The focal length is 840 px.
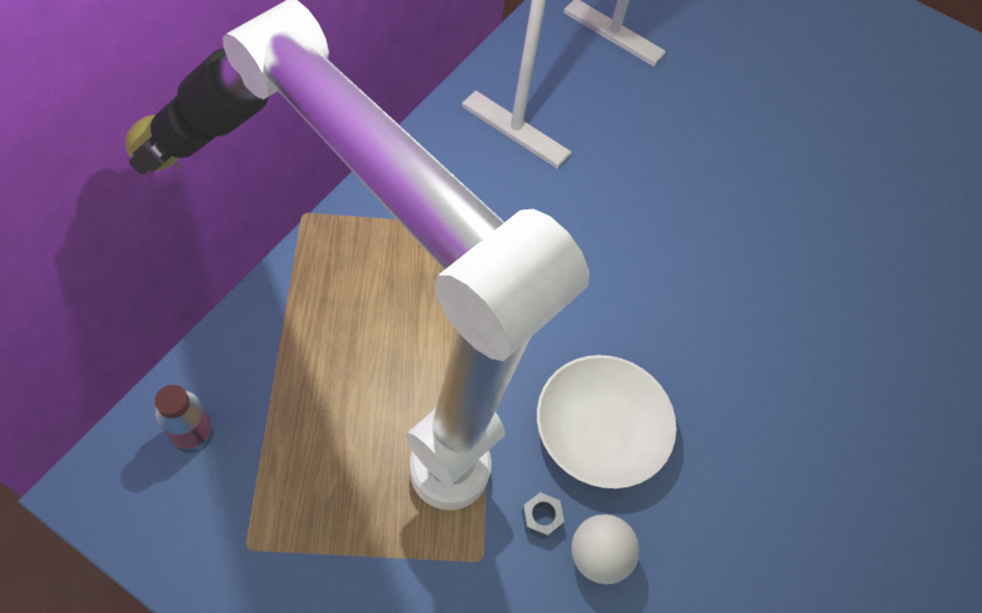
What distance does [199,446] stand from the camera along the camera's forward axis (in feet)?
2.843

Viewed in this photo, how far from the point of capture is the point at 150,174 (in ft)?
3.783

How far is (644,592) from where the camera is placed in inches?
33.42

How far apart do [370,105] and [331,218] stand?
0.409 m

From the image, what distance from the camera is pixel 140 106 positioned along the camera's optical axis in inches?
41.82

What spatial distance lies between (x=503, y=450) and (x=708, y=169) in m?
0.489

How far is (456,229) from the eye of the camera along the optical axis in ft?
1.695

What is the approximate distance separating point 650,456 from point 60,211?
2.543ft

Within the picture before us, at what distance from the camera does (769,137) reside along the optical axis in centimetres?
116.0

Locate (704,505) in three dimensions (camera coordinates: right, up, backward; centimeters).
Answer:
(22.9, -21.4, -89.9)

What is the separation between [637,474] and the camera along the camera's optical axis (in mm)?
884

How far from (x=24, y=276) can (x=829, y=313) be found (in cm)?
100.6

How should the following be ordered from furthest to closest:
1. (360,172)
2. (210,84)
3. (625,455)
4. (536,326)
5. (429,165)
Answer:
(625,455) > (210,84) > (360,172) > (429,165) > (536,326)

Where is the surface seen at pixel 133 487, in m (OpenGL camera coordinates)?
(-0.363, -0.185, -0.852)

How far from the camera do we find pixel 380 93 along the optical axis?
1.601m

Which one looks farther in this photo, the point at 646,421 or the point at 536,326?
the point at 646,421
